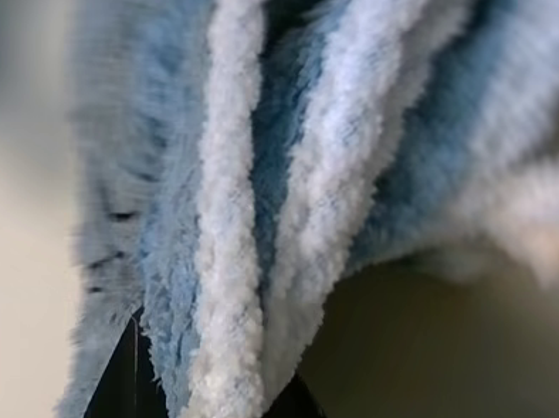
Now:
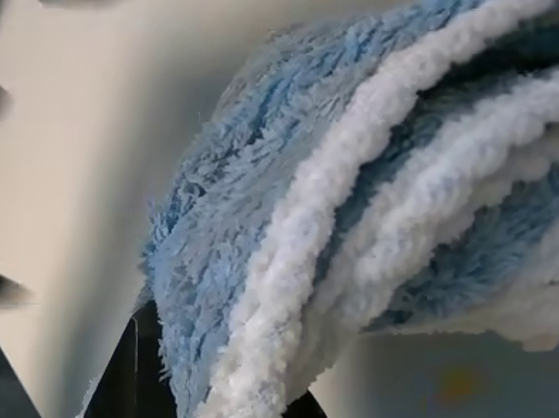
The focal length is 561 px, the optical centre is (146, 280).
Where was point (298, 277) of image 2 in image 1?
moved
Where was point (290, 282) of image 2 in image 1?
moved
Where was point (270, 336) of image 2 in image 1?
moved
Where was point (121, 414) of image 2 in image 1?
on the gripper
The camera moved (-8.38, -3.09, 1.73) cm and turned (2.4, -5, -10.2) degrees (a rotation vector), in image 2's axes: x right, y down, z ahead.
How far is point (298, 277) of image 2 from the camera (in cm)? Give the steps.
Match in image 1: it moved, so can't triangulate
Depth ≈ 7.1 cm
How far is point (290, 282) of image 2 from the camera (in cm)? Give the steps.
Match in image 1: it moved, so can't triangulate
Depth ≈ 7.1 cm
